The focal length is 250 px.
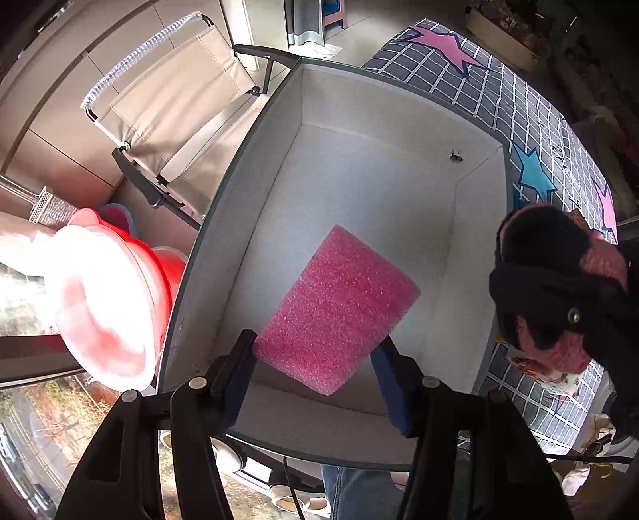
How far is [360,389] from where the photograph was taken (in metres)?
0.214

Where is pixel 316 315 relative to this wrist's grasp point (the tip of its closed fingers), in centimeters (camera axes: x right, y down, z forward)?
(0.2, -1.8, -3.2)

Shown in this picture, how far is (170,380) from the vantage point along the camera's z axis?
0.428 ft

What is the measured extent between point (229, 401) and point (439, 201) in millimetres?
267

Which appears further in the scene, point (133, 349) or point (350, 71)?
point (133, 349)

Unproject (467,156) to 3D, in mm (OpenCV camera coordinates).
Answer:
(159, -120, 195)

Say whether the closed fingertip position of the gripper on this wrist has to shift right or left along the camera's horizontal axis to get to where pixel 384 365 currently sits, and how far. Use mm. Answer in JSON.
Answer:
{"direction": "right", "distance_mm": 29}

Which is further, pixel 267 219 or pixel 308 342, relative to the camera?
pixel 267 219

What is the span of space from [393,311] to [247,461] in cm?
71.6

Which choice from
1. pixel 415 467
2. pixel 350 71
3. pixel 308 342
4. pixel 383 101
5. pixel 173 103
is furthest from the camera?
pixel 173 103

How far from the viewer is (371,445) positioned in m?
0.145

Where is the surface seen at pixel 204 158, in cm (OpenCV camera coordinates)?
(-30.1, -31.6, 57.7)

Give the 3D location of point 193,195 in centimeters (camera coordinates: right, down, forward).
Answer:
(-31.0, -20.0, 55.5)

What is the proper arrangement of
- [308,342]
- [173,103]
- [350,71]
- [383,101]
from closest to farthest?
1. [308,342]
2. [350,71]
3. [383,101]
4. [173,103]

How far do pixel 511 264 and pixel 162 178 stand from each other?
0.739 metres

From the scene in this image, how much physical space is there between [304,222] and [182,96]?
569 millimetres

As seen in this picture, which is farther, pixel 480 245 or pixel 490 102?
pixel 490 102

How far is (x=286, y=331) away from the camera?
0.100 meters

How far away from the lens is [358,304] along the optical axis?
9.7 centimetres

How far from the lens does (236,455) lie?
1.629ft

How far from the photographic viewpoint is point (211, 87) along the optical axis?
486 mm

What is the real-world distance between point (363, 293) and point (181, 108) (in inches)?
26.74

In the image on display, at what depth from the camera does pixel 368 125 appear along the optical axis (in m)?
0.218

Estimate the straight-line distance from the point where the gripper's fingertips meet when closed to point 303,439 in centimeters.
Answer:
7.6

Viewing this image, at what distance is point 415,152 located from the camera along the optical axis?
9.01 inches

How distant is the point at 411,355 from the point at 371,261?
0.166 m

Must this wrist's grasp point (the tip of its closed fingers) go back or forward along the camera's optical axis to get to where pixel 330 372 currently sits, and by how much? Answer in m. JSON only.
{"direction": "back", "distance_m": 0.028}
